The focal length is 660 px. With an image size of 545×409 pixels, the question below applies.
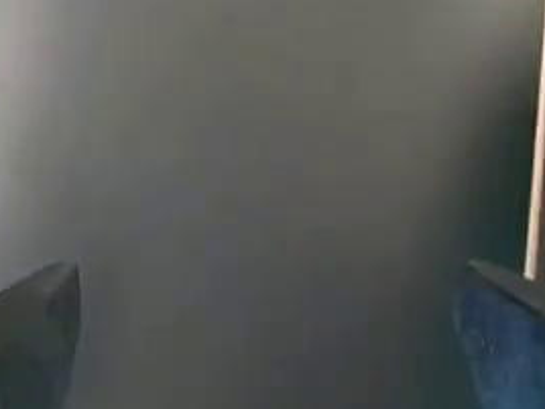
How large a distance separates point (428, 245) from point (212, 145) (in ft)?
0.293

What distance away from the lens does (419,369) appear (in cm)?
22.6

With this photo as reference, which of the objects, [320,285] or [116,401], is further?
[320,285]

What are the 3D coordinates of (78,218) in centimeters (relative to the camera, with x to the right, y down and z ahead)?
(-4.8, 0.3, 16.0)

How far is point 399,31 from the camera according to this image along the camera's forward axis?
0.227m

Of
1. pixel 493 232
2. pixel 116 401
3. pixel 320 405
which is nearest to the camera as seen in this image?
pixel 116 401

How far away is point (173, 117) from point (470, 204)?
12.1 centimetres

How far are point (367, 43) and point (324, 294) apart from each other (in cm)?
8.3

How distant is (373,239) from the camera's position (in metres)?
0.217

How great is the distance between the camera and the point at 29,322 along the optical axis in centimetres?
8.1

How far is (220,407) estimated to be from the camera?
182 millimetres

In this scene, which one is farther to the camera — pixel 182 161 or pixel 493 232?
pixel 493 232

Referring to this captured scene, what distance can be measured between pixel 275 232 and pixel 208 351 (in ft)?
0.129

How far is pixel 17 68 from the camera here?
15.2 cm

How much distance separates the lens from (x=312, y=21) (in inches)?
8.08

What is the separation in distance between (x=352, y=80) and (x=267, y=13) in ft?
0.122

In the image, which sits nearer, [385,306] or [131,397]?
[131,397]

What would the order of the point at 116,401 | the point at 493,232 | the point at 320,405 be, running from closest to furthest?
the point at 116,401 < the point at 320,405 < the point at 493,232

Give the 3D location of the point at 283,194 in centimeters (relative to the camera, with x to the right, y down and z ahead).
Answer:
(0.3, -0.3, 19.7)

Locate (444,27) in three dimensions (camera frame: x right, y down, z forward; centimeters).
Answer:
(6.1, -6.4, 24.0)

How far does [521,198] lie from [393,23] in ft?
0.284

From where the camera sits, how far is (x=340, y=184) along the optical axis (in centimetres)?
21.0

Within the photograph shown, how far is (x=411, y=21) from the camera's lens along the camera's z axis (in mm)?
231
